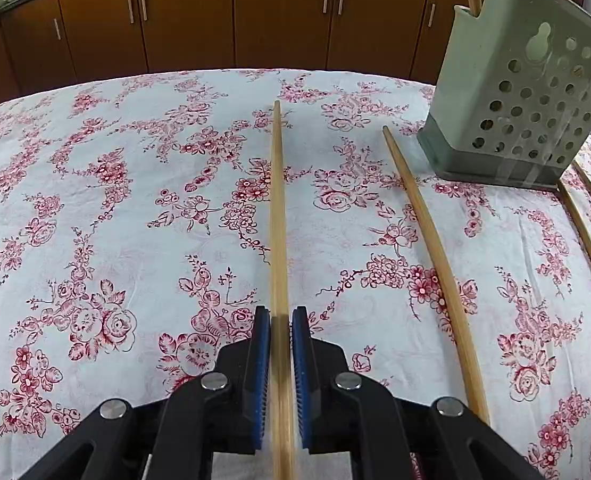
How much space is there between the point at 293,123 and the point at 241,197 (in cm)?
8.0

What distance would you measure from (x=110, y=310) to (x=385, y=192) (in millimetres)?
158

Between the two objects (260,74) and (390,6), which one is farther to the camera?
(390,6)

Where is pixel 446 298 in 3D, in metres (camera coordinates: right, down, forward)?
(0.071, 0.028, 0.141)

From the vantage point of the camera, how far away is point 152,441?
6.3 centimetres

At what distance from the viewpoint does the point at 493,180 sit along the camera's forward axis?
0.202 meters

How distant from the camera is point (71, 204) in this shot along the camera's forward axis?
16.3cm

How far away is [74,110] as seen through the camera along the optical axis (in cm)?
23.0

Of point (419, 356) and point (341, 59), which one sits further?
point (341, 59)

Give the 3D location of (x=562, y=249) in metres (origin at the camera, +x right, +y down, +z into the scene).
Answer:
(0.183, 0.007, 0.170)

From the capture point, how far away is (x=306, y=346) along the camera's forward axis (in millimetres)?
95

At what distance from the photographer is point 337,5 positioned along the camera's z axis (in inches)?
40.01

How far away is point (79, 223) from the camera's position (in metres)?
0.155

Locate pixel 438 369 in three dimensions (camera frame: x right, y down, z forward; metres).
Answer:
(0.061, 0.054, 0.122)

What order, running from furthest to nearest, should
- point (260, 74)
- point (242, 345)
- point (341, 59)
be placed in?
point (341, 59), point (260, 74), point (242, 345)

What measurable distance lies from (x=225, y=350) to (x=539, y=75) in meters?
0.212

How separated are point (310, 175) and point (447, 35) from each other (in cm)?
138.2

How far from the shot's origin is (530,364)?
0.121m

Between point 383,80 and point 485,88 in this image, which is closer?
point 485,88

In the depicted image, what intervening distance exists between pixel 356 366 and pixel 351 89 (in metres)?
0.230

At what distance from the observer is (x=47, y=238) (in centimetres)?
14.6

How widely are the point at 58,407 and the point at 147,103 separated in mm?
226

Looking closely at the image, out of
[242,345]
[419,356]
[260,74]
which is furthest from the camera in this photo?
[260,74]
